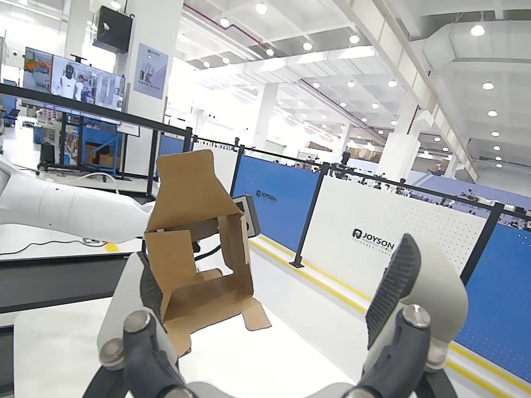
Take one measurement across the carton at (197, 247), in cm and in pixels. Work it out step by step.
Physical size ≈ 13.7 cm
Opposite edges: (175, 154), (216, 322)
Size in pixels = √((216 - 175)² + (322 - 154)²) = 173 px
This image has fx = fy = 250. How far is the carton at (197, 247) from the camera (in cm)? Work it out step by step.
Depth = focal length × physical size / size in pixels = 250 × 13.7 / 173 = 19.8 cm
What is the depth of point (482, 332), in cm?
157.9
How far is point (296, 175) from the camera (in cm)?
261.5
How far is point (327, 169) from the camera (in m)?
2.31
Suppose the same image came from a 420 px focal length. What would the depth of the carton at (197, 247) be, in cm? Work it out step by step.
Depth = focal length × physical size / size in pixels = 420 × 13.7 / 173 = 33.3 cm
